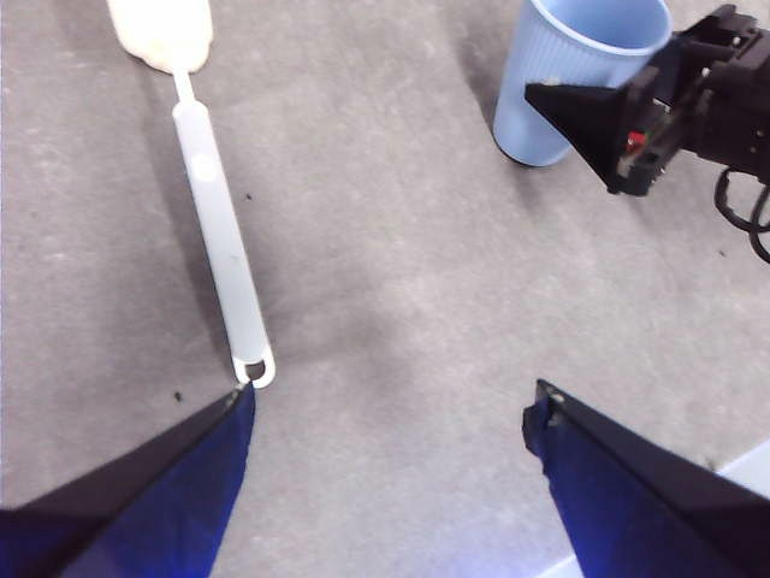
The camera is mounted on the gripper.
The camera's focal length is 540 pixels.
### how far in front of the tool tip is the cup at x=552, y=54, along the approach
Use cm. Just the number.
21.2

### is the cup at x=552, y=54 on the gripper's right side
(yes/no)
Yes

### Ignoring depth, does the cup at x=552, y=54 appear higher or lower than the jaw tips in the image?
Higher

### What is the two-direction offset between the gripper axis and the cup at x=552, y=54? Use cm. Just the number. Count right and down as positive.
[8.7, -8.7]

